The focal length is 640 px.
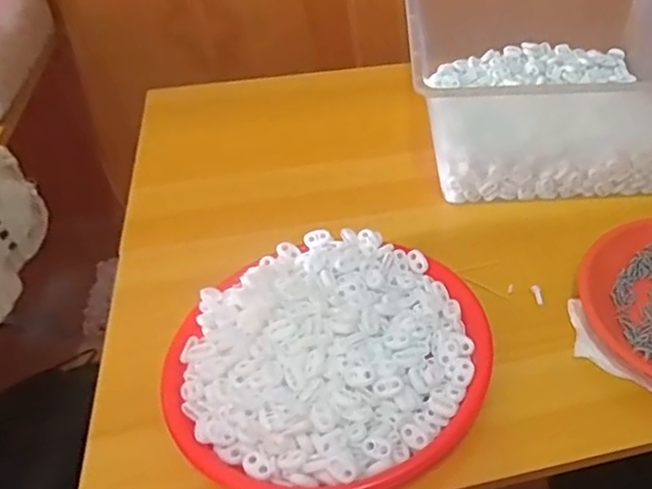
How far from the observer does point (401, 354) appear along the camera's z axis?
48.1 cm

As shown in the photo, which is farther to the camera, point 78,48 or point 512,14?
point 78,48

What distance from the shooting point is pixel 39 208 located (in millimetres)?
823

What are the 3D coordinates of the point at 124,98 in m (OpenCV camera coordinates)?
(-0.286, -0.218, 1.072)

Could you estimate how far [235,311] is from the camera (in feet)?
1.708

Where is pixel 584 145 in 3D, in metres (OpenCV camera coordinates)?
(0.268, -0.104, 0.623)

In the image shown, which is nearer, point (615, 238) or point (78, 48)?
point (615, 238)

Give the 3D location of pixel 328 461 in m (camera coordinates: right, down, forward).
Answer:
(0.005, 0.144, 0.426)

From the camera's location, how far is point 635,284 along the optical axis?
1.710 ft

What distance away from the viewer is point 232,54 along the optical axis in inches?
40.53

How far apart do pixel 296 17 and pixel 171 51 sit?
0.191m

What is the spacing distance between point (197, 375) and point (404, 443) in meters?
0.159

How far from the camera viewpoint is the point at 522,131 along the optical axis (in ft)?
2.077

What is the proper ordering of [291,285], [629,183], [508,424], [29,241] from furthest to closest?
[29,241], [629,183], [291,285], [508,424]

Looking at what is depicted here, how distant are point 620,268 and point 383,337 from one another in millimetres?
226

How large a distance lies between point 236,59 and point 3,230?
429 mm

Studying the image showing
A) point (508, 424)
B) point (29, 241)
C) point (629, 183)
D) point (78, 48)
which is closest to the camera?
point (508, 424)

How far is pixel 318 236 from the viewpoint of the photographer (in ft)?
1.869

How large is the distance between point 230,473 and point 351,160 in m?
0.365

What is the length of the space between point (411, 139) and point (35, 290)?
28.27 inches

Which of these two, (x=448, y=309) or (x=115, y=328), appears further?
(x=115, y=328)

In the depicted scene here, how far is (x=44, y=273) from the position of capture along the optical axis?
45.35 inches

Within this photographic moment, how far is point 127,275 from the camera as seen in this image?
2.005 ft
